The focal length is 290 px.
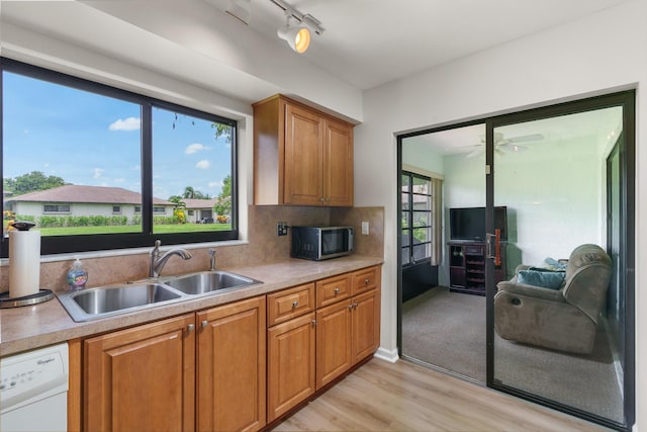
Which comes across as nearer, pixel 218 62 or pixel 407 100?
pixel 218 62

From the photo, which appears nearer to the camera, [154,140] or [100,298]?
[100,298]

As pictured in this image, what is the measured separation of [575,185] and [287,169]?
1.99 m

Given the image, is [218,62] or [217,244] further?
[217,244]

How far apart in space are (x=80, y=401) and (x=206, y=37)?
1826 mm

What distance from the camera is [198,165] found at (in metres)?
2.29

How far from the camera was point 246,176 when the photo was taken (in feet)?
7.89

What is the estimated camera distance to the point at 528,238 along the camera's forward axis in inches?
82.6

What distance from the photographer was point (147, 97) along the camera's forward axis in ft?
6.51

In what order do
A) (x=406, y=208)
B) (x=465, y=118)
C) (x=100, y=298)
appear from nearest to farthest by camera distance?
(x=100, y=298) < (x=465, y=118) < (x=406, y=208)

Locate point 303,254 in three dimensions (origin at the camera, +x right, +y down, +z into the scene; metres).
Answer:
(-0.18, 0.34, 2.61)

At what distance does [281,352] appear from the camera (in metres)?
1.81

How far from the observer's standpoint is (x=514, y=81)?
2.03m

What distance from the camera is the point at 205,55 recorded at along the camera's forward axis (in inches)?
65.9

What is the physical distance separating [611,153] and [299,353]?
2372mm

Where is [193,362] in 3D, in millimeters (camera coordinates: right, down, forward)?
(-627, 707, 1408)

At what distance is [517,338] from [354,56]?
2.52 metres

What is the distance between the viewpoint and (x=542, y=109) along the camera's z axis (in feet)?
6.59

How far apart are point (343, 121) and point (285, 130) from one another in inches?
29.7

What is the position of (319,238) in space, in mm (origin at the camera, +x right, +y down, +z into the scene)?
(-30, 189, 2482)

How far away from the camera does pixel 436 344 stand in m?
2.89

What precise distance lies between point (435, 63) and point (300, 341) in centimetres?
234

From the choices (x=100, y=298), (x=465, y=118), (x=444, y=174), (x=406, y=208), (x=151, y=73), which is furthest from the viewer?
(x=444, y=174)
